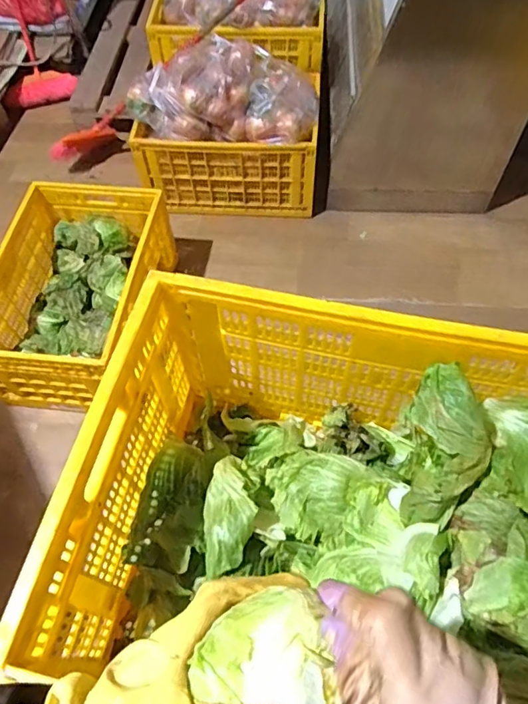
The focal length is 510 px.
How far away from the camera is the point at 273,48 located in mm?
1674

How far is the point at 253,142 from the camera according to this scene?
1.556 m

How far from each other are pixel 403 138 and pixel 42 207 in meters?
1.117

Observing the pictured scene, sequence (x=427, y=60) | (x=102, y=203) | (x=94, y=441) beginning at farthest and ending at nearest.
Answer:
(x=102, y=203)
(x=427, y=60)
(x=94, y=441)

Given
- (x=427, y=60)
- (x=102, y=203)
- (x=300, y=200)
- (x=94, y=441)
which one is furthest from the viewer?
(x=300, y=200)

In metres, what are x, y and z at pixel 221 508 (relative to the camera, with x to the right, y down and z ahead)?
(-0.048, 0.177, 0.581)

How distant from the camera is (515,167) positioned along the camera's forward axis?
1.811 meters

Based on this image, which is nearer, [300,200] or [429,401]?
[429,401]

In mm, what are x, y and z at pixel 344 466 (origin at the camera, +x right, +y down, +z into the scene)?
(95, 135, 608)

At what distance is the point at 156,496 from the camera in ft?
1.990

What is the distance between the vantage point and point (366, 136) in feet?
5.103

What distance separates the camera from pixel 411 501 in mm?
562

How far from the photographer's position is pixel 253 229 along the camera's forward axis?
1.774 m

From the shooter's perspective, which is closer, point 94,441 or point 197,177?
point 94,441

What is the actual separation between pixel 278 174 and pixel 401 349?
4.044 feet

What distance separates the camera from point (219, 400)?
0.757 m

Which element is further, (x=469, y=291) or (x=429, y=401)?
(x=469, y=291)

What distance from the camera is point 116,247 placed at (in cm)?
154.6

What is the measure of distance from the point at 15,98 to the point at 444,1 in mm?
1870

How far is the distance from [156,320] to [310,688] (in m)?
0.397

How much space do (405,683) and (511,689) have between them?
324mm

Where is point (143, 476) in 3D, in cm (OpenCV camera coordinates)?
(-14.2, 14.6, 60.7)

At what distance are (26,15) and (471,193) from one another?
6.692ft
